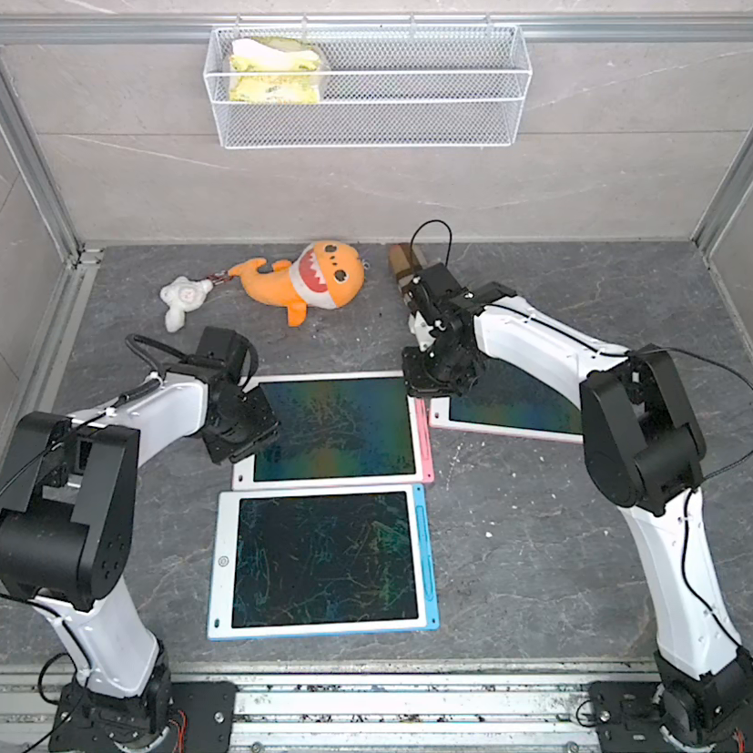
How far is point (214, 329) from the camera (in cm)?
80.6
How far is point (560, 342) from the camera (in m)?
0.66
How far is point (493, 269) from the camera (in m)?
1.20
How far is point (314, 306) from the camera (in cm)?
110.4
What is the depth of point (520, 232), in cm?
124.8
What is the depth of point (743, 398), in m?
1.02
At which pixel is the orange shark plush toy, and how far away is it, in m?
(323, 274), 1.071 m
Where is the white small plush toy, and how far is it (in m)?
(181, 297), 1.100 m
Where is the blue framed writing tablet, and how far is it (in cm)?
(294, 562), 86.0 cm
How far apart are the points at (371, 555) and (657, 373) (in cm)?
45.3
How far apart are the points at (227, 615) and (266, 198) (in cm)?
67.3
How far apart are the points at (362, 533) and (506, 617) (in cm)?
20.6
